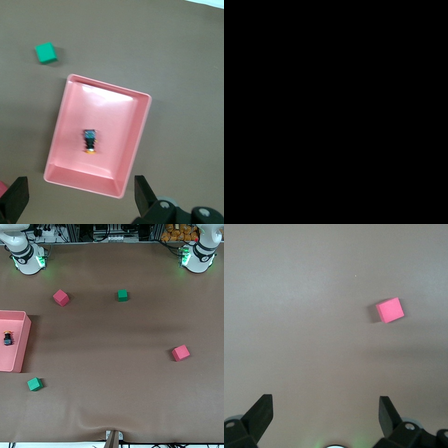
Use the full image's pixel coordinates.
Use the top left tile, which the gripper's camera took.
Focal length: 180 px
| the green cube at <46, 52> width estimate | 5.6 centimetres |
| the tray at <113, 128> depth value | 61.8 centimetres |
| depth reading for the button at <91, 141> | 58.5 centimetres |
| the tray at <113, 128>–the green cube at <46, 52> distance | 32.4 centimetres |
